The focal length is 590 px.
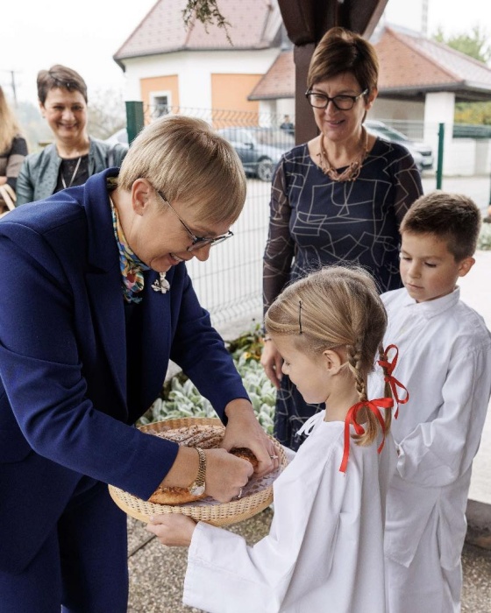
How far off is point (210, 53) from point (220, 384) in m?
23.9

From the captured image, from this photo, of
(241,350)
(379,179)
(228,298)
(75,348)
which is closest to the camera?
(75,348)

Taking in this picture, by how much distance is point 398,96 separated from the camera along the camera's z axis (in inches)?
826

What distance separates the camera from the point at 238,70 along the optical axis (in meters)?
23.2

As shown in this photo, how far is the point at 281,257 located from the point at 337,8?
1.28 meters

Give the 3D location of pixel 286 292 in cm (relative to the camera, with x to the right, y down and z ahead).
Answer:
(10, -3, 149)

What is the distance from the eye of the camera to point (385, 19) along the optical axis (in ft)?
76.9

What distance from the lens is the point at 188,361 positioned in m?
1.85

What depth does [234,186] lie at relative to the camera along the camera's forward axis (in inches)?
52.6

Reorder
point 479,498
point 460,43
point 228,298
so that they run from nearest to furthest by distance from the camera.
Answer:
point 479,498 < point 228,298 < point 460,43

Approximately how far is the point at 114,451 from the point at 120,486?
83 millimetres

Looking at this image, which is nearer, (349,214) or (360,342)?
(360,342)

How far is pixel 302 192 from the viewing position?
2510mm

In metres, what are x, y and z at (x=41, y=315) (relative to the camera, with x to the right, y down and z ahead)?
(-0.42, 0.02, 1.21)

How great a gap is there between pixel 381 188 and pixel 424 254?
544 mm

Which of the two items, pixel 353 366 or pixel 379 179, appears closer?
pixel 353 366

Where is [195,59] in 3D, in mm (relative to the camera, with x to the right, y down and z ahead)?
(-1919, -9594, 22953)

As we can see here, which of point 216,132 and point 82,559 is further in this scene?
point 82,559

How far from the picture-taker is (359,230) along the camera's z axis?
2.40 metres

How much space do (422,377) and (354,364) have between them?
61 cm

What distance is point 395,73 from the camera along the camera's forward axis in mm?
21172

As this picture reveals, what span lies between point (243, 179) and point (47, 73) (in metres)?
2.43

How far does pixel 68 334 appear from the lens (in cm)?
126
